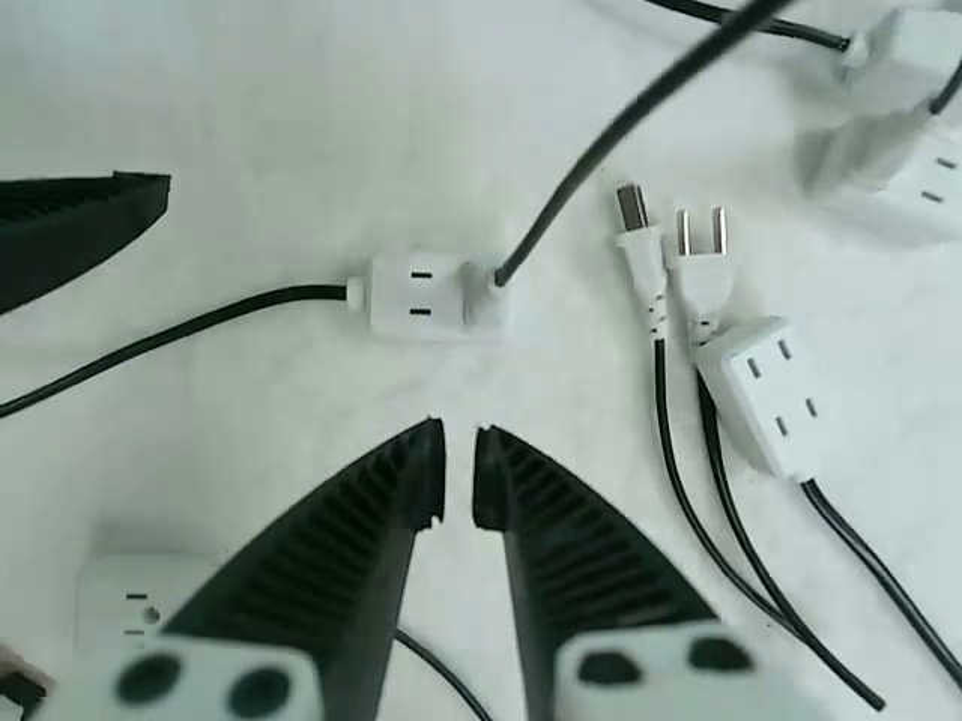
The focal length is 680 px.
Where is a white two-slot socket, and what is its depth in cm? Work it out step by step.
Position in the image: (756, 368)
Edge pixels: (738, 328), (805, 479)
Span in the image = √((805 − 738)² + (479 − 328)²) = 165 px
Real span ≈ 5.4 cm
Depth = focal length × real span ÷ span in the image = 680 × 5.4 ÷ 165 = 22.3 cm
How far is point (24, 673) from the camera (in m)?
0.235
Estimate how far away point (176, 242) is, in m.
0.238
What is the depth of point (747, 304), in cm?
23.8
